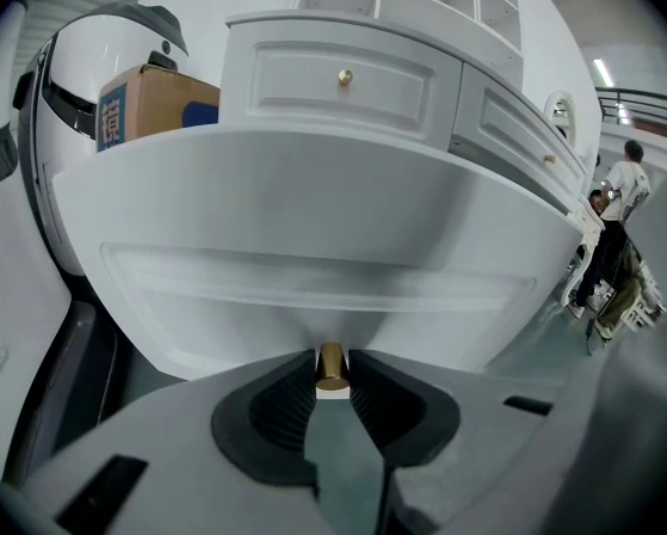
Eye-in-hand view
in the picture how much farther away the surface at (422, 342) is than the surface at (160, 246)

About 4.7cm

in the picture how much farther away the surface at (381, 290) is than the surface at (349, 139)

About 4.1cm

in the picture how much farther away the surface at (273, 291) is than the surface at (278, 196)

About 2.3cm

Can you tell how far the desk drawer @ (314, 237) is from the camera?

About 9.4cm

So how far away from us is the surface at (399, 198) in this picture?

About 8.8cm

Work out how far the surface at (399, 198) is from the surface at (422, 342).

About 11.2cm

